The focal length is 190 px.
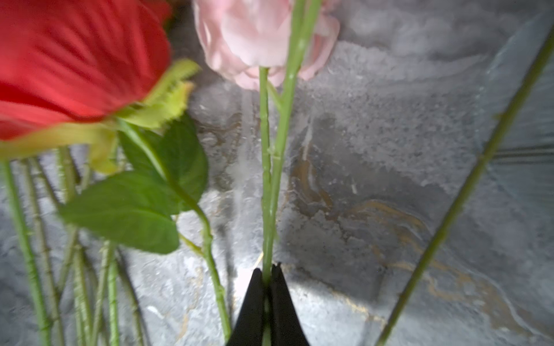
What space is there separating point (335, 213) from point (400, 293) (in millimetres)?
47

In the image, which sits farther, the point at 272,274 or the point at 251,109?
the point at 251,109

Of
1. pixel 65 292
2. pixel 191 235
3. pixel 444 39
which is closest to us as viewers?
pixel 444 39

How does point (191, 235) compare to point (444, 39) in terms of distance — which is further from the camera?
point (191, 235)

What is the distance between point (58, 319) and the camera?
164 mm

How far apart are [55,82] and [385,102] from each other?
133mm

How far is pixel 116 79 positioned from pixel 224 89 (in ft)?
0.193

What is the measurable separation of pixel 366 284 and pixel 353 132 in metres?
0.075

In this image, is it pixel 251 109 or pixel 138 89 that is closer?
pixel 138 89

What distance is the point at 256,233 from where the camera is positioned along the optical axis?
0.386ft

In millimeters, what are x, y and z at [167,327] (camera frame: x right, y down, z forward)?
(-70, 107, 138)

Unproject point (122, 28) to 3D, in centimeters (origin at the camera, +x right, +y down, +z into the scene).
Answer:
(-5.2, -4.7, 7.0)

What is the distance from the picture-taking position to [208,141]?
4.91 inches

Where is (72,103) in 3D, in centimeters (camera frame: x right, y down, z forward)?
(-6.8, -2.1, 6.7)

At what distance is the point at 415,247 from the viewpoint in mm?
95

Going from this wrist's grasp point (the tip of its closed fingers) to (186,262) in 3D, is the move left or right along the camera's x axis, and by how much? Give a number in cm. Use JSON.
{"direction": "left", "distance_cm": 5.4}

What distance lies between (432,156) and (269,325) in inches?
4.00

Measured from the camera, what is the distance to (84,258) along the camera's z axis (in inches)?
5.61

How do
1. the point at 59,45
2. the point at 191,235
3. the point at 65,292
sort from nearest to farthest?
the point at 59,45 < the point at 191,235 < the point at 65,292

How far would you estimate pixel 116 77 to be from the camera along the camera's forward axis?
0.236ft

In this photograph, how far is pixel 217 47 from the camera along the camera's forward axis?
0.080m

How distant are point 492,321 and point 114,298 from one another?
21.6 centimetres

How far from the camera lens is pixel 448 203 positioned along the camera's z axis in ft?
0.298

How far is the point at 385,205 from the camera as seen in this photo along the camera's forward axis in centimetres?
9.8

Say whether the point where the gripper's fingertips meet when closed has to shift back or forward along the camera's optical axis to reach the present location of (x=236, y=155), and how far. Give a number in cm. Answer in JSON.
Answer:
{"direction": "forward", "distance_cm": 2.5}

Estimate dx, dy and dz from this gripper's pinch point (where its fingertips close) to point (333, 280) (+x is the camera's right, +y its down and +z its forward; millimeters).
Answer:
(38, 7, 12)

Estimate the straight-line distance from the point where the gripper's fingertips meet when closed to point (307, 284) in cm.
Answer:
3.1
